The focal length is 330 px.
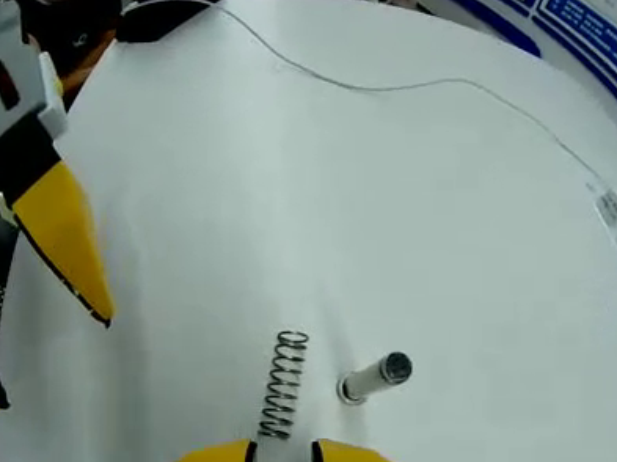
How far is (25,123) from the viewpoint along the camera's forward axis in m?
0.068

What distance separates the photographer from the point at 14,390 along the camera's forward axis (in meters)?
0.117

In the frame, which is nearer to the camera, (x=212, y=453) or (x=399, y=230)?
(x=212, y=453)

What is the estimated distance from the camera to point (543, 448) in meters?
0.140

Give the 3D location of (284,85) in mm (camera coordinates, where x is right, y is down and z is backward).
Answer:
(-20, -139, -294)

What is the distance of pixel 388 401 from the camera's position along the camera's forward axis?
151mm

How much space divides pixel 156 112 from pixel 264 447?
26.6 cm

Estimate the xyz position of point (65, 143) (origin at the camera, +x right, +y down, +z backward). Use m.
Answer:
(-0.208, -0.087, -0.227)

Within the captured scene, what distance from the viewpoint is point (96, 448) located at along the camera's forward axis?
113 mm

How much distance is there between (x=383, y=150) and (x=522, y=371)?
0.630 feet

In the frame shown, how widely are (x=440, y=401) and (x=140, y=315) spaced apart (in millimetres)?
171

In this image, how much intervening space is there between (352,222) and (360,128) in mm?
102

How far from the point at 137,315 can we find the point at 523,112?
50.3 cm

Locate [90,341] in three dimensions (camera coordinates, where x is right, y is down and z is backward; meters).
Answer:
(-0.118, 0.056, -0.144)

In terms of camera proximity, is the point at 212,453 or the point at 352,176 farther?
the point at 352,176

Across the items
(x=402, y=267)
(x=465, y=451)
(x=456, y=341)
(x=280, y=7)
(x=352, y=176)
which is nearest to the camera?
(x=465, y=451)

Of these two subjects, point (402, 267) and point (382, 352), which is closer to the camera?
point (382, 352)

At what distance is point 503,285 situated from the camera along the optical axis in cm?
20.3

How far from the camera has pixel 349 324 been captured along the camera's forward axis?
0.172 meters

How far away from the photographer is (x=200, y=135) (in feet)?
0.789

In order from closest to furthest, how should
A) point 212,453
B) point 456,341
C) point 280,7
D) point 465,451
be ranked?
point 212,453 < point 465,451 < point 456,341 < point 280,7

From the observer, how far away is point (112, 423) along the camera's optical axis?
123 millimetres

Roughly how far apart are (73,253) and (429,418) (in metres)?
0.176
